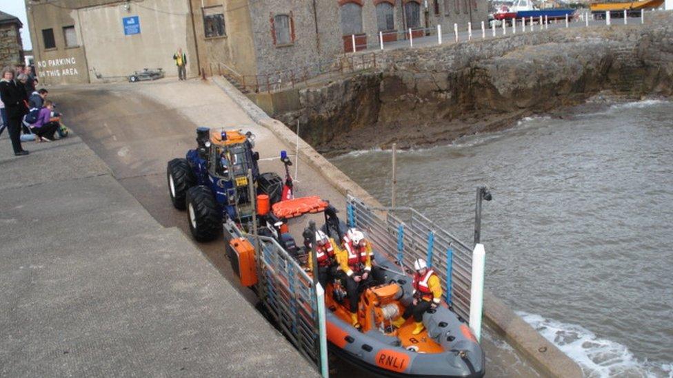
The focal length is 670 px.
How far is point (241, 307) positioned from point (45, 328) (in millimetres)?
1782

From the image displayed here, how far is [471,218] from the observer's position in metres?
14.8

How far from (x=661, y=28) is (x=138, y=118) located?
23.6 metres

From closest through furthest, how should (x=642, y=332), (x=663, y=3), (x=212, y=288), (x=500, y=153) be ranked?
(x=212, y=288) < (x=642, y=332) < (x=500, y=153) < (x=663, y=3)

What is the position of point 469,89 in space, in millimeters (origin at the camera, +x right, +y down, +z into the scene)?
(5358, -4015, 26906)

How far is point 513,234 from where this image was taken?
1382 centimetres

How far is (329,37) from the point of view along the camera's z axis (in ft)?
84.7

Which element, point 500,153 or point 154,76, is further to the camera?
point 154,76

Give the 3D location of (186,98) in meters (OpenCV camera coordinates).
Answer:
(-4.60, -2.79, 20.55)

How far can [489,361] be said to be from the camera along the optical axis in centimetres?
818

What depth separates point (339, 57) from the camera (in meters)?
25.8

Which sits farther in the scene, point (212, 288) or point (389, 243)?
point (389, 243)

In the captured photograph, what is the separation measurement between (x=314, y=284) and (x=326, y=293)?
1.69m

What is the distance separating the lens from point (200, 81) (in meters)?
22.8

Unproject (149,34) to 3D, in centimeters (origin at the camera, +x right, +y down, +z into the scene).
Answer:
(-695, -576, 2488)

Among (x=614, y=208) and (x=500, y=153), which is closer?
(x=614, y=208)

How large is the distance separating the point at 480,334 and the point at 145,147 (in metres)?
10.7

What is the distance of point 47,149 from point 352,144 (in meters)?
11.7

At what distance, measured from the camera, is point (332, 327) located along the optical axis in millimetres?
7582

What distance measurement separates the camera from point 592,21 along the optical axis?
121ft

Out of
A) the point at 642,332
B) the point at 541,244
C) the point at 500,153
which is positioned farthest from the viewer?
the point at 500,153

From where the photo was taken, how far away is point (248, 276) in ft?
28.0

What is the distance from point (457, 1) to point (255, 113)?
916 inches
